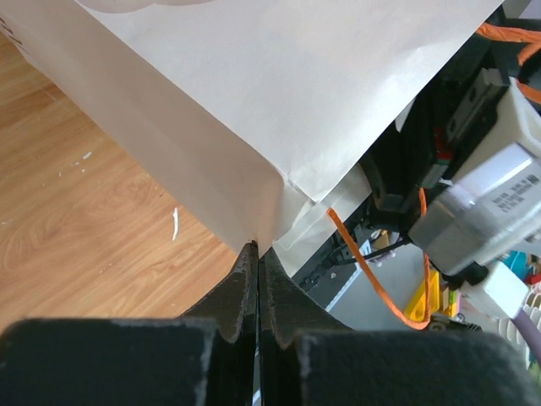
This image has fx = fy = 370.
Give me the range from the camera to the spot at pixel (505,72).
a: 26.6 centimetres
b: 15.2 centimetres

b

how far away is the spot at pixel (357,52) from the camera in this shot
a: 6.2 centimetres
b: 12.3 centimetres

b

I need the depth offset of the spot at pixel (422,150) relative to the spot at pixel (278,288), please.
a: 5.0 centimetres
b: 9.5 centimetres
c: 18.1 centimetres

b

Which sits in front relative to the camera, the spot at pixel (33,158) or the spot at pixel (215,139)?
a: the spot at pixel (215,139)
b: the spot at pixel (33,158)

a

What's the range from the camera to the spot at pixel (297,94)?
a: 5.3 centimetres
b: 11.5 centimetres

b

